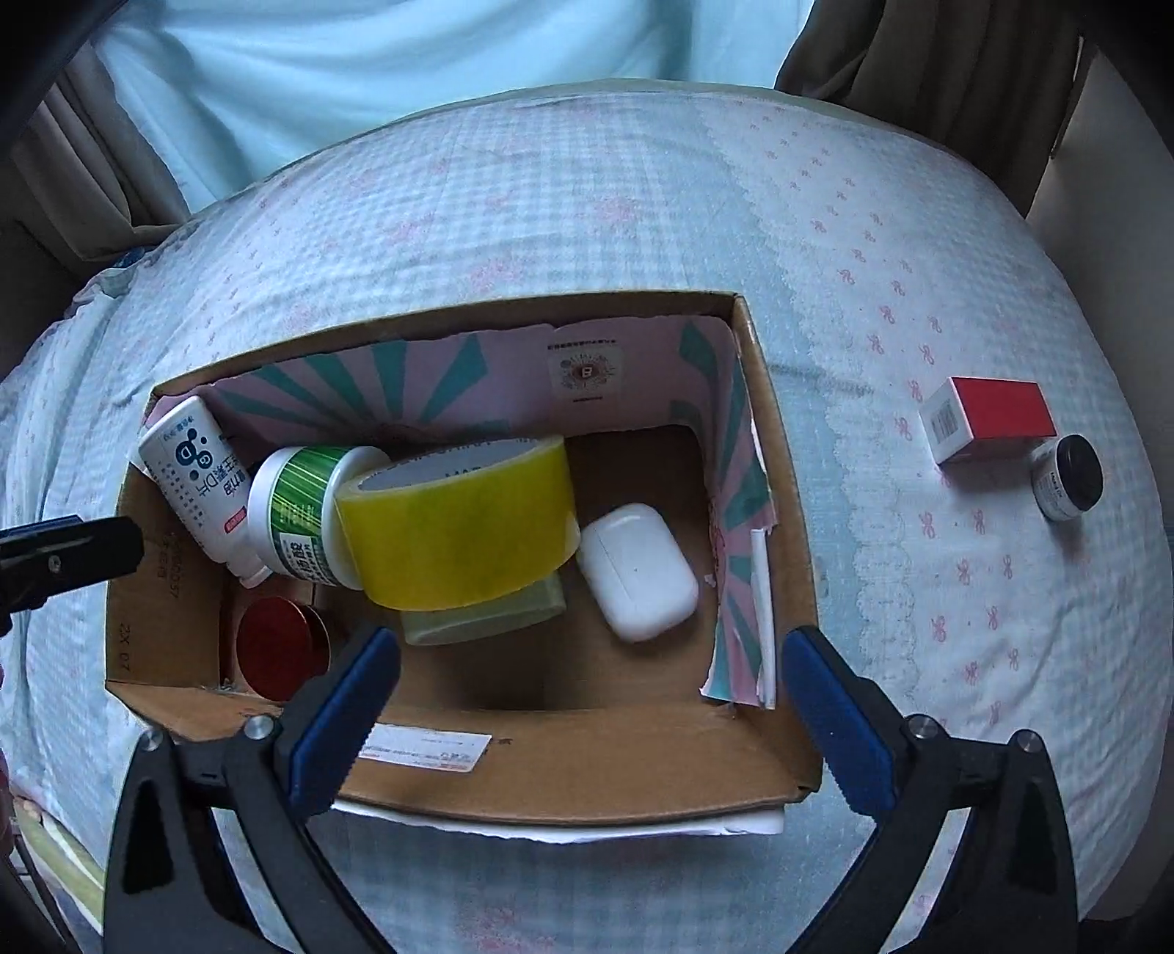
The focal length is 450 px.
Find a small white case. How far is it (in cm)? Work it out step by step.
Position in the image: (642, 581)
Edges: (607, 515), (667, 629)
Size in pixels = √((667 − 607)² + (629 − 515)²) = 129 px
Physical size ≈ 5.6 cm
Distance from the camera = focal length × physical size / size in pixels = 450 × 5.6 / 129 = 19.5 cm
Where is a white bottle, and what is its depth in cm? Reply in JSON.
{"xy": [205, 472], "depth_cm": 17.1}
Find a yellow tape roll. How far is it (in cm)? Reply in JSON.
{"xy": [450, 528], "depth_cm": 13.6}
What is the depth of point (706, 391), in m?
0.184
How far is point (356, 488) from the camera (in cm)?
15.2
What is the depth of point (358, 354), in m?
0.164
